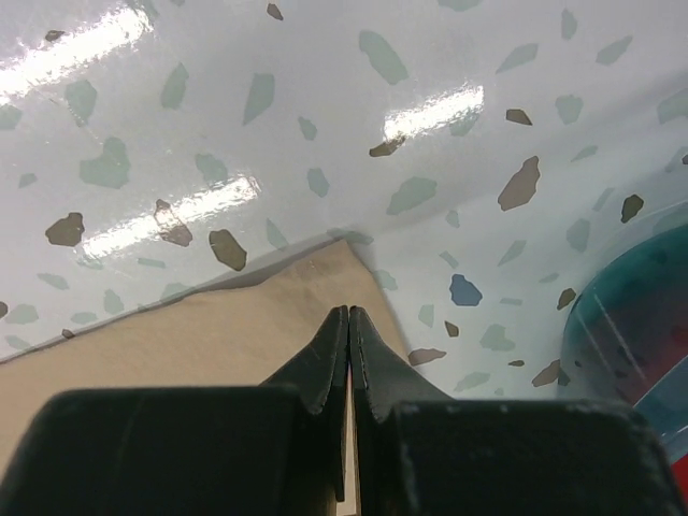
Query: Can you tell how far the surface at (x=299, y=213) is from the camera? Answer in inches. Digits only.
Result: 6.4
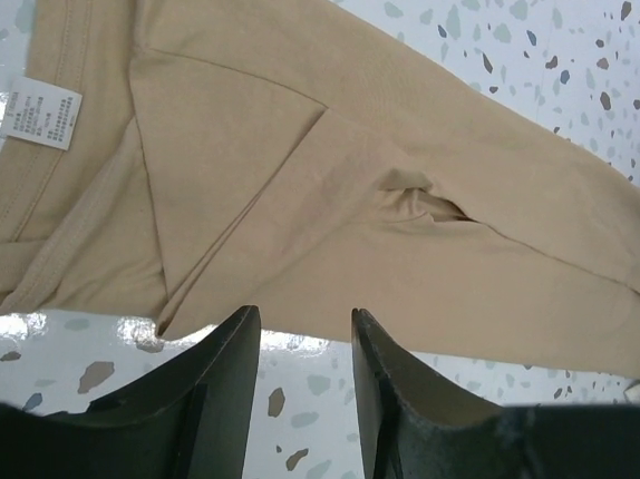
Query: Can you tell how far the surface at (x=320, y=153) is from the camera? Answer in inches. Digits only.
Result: 11.6
